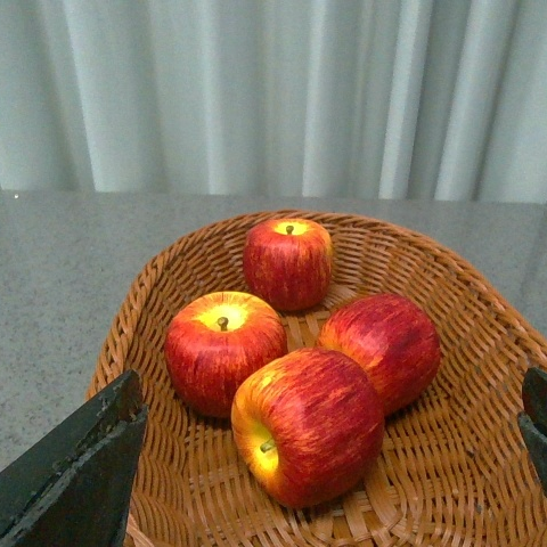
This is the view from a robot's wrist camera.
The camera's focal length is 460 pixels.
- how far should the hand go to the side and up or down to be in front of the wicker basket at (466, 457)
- Right 9.2 cm; down 14.0 cm
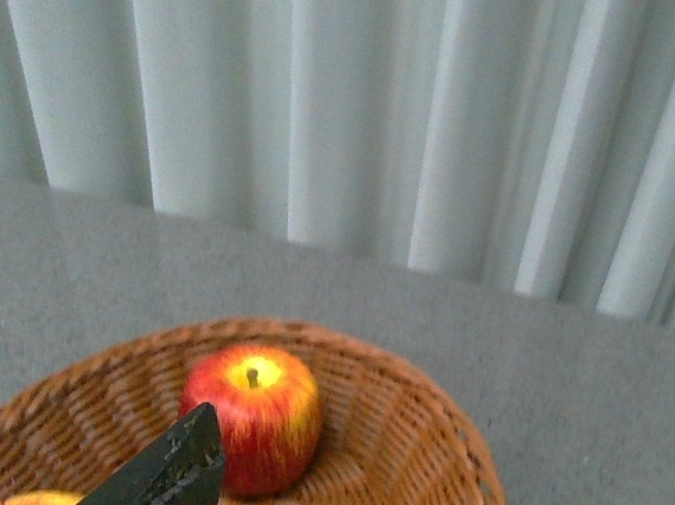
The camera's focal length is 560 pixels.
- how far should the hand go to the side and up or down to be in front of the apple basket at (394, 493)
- Left 0.8 cm; down 16.6 cm
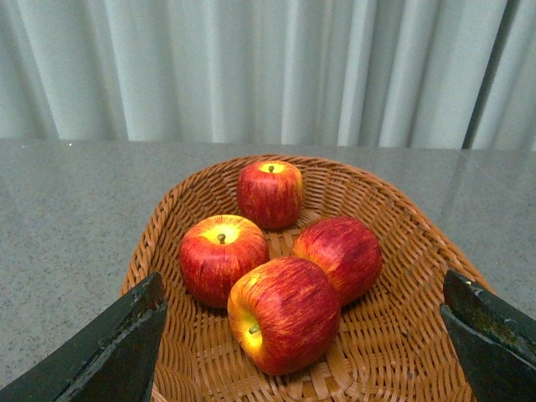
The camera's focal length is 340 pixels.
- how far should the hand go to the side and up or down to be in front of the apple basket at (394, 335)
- Right 8.6 cm; down 14.0 cm
